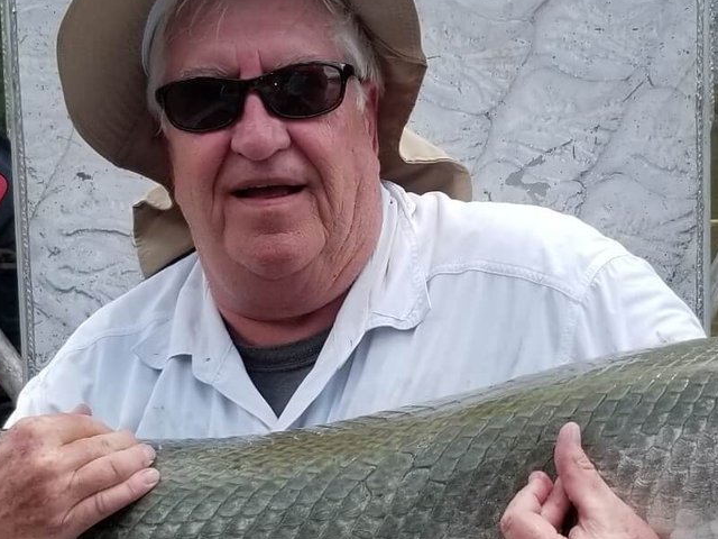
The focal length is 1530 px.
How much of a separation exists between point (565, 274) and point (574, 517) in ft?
1.62

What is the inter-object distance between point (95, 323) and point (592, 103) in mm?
1563

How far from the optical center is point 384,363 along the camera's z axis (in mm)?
2332

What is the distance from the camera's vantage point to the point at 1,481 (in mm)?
2035

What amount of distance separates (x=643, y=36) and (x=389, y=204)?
4.53 feet

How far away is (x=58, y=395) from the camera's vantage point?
8.11ft

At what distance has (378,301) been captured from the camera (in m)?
2.32

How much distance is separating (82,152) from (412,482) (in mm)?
1851

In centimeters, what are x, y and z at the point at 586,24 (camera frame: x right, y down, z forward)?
(54, -58, 363)

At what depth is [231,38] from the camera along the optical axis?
2347mm

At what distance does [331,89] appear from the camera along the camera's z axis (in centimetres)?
234

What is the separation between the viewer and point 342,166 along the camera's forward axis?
2318 millimetres

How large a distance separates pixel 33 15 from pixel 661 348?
2.04 meters

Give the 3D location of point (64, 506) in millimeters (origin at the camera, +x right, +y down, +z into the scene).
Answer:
(-389, 316, 2061)

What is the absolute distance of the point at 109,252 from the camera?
12.1 feet

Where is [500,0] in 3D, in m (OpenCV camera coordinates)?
(0.34, -0.64, 3.67)

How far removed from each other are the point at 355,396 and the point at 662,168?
1534 mm

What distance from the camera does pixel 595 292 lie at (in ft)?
7.54
